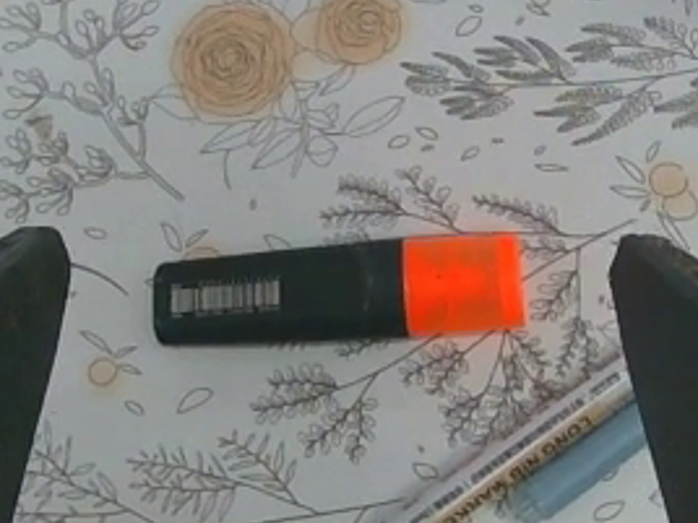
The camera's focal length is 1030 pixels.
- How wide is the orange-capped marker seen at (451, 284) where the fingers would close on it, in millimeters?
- About 26 millimeters
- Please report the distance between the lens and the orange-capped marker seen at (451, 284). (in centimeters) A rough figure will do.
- About 28 centimeters
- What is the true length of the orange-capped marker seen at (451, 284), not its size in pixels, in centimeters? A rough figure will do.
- About 10 centimeters
